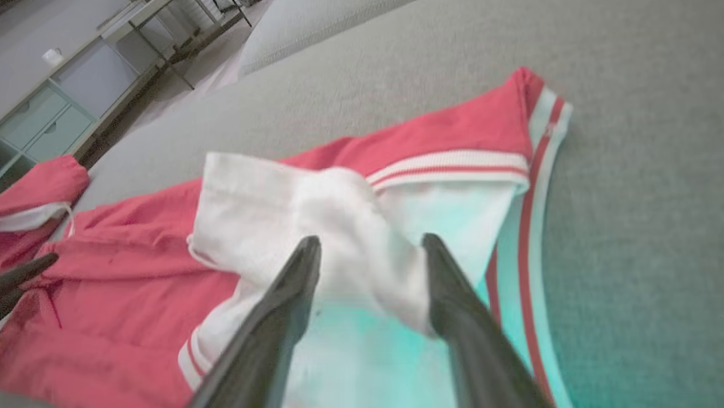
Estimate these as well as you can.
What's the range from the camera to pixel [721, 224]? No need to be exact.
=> 10 cm
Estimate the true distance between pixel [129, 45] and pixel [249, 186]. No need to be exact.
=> 290 cm
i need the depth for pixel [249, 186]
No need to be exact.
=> 14 cm
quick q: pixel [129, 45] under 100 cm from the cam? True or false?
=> false
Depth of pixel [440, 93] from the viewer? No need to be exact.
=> 19 cm
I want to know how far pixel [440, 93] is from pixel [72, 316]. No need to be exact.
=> 32 cm
